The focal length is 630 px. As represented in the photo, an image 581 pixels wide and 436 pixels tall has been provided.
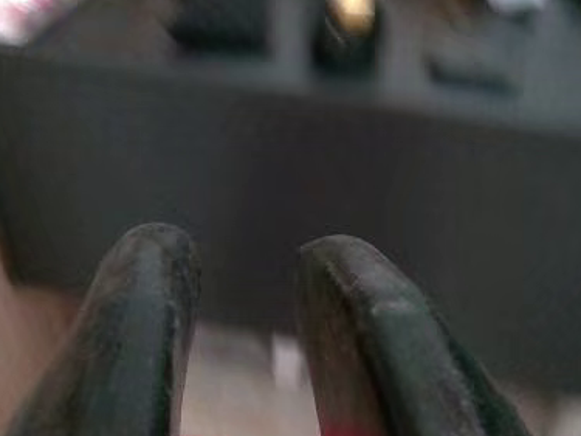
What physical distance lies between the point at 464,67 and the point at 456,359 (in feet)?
1.707

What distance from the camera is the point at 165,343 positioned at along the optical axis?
0.064 m

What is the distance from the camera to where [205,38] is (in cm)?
52.9

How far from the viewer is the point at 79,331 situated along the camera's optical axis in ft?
0.220

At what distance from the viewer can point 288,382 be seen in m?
0.895

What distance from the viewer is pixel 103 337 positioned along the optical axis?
0.064 meters

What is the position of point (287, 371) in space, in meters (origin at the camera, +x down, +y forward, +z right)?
(0.223, 0.907, -0.007)

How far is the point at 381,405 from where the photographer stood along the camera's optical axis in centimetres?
6.4

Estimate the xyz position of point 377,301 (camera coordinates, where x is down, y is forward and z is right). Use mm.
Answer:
(10, 72, 10)

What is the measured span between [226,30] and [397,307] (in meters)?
0.490

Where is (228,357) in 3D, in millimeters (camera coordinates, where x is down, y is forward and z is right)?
(207, 915, -94)

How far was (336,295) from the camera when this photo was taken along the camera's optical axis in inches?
3.17

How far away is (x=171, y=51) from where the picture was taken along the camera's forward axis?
54.6 centimetres

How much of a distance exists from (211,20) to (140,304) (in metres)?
0.502

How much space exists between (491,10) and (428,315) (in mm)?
625

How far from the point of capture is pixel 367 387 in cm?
6.8
